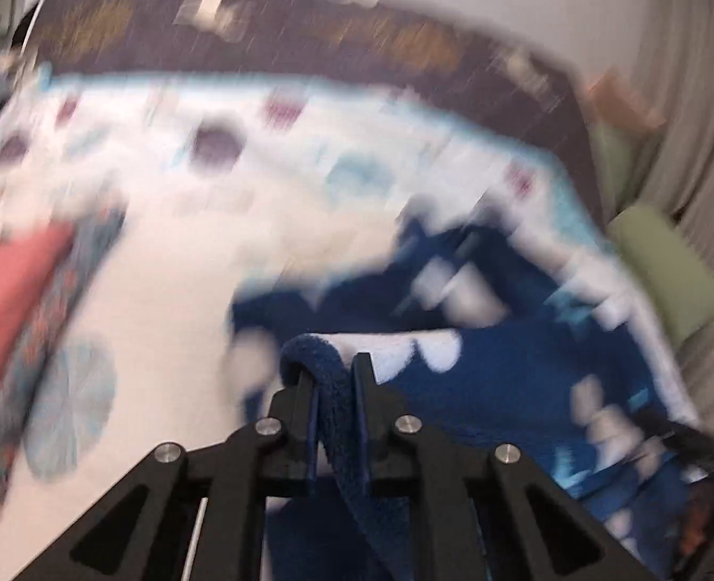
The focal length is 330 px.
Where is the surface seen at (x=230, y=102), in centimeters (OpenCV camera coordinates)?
(-23.7, -36.0, 51.7)

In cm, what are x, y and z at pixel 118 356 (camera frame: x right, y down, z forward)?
(-15.8, 4.6, 17.4)

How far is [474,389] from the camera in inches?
6.36

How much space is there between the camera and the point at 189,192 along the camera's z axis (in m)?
0.41

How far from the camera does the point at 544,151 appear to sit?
0.78 meters

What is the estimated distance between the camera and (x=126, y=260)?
0.24 meters

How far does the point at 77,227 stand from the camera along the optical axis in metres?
0.22

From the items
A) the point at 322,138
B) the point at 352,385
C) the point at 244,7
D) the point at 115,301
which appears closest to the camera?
the point at 352,385

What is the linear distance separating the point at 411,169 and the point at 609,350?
1.525 ft

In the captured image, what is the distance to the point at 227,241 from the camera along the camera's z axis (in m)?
0.27

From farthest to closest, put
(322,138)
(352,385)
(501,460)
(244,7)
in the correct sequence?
(244,7) > (322,138) > (352,385) > (501,460)

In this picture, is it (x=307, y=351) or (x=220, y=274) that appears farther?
(x=220, y=274)

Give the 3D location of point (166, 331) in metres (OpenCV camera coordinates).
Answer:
(-0.129, 0.029, 0.195)

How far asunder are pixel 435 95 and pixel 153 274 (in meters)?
0.76

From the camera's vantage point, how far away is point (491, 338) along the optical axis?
0.619ft

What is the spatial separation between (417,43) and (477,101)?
0.24 meters

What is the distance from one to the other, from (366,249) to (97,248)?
258 mm

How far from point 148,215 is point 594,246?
38.56 inches

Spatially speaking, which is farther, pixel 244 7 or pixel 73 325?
pixel 244 7

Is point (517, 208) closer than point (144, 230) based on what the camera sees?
No

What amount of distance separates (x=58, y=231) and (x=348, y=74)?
0.69 m

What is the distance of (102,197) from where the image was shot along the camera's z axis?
36.2cm

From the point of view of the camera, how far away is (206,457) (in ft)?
0.22
